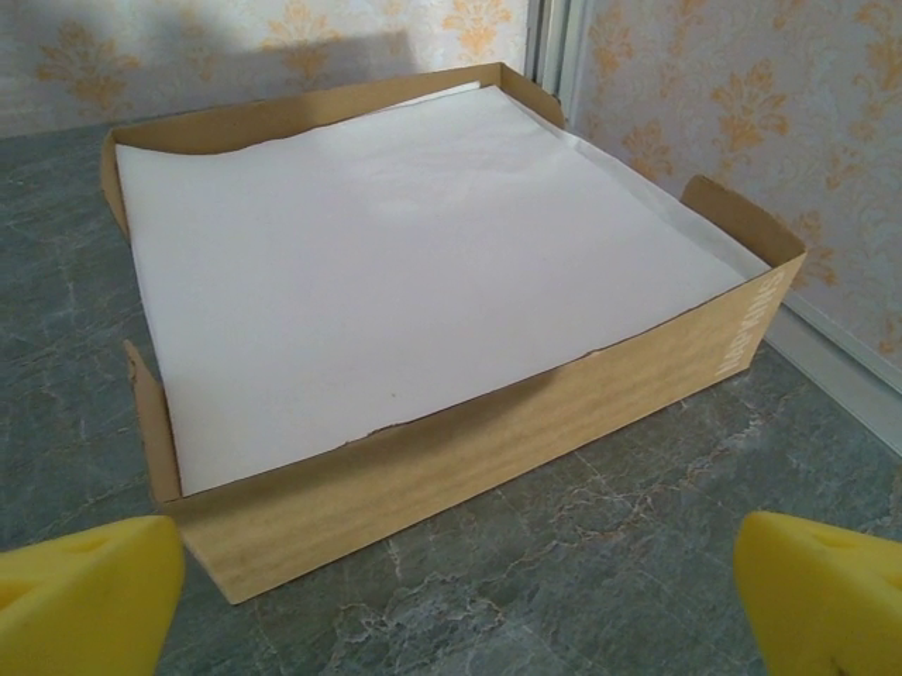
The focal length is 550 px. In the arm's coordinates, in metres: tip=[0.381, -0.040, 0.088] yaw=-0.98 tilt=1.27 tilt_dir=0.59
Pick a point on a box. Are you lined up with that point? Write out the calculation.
Box: at (264, 528)
Going straight down, the gripper lands at: (462, 672)
Error right in the image ≈ -0.050 m
Error up in the image ≈ 0.023 m
Image right, in the arm's axes = (cos(yaw), sin(yaw)) = (cos(-0.98), sin(-0.98)) = (0.557, -0.830)
Image up, in the arm's axes = (-sin(yaw), cos(yaw)) = (0.830, 0.557)
Move = error right × image right + error up × image up = -0.050 × (0.557, -0.830) + 0.023 × (0.830, 0.557) = (-0.009, 0.054) m
New position = tip + move = (0.381, -0.040) + (-0.009, 0.054) = (0.372, 0.014) m
Length of the move = √((-0.009)² + 0.054²) = 0.055 m
Lined up (within 0.02 m)? 0.055 ≥ 0.02, so no
